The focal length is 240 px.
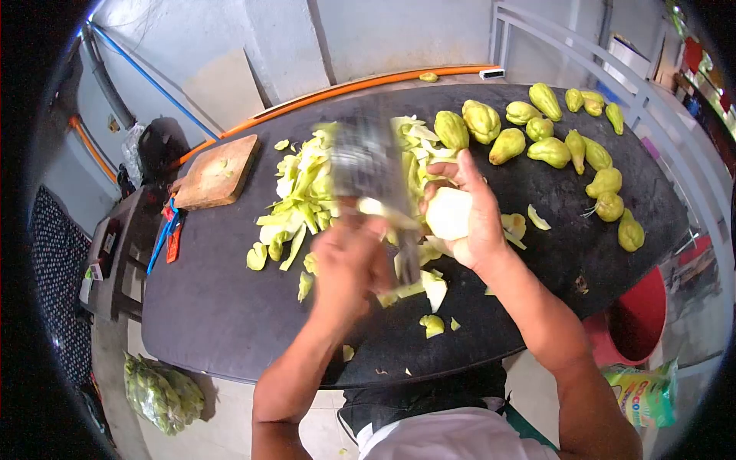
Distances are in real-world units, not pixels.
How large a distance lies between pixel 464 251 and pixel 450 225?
0.123 feet

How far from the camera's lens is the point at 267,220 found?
414 millimetres

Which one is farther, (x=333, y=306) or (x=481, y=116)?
(x=481, y=116)

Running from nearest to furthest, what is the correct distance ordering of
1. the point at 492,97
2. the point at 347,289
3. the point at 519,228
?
the point at 347,289 → the point at 519,228 → the point at 492,97

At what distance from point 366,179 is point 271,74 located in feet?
5.576

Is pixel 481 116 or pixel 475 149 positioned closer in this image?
pixel 481 116

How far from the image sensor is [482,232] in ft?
0.796

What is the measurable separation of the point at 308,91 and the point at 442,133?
4.759 feet

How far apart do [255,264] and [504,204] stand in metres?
0.487

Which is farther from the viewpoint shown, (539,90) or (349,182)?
(539,90)

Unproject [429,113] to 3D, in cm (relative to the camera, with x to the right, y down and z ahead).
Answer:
(10.6, -28.1, 58.5)

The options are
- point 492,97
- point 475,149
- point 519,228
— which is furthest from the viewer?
point 492,97

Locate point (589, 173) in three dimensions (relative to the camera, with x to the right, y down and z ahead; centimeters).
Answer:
(52.5, -11.7, 44.7)

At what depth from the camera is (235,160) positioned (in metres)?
0.541

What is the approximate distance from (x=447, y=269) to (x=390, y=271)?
13.4 cm

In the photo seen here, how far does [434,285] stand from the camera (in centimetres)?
33.6

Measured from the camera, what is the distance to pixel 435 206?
27.1cm

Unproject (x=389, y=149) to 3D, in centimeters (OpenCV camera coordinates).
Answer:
(-0.1, -7.2, 24.2)

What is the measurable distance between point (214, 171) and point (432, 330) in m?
0.687

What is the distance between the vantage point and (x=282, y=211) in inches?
17.02

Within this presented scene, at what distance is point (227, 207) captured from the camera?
493 mm

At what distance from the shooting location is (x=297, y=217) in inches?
16.58

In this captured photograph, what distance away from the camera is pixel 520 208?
0.400m
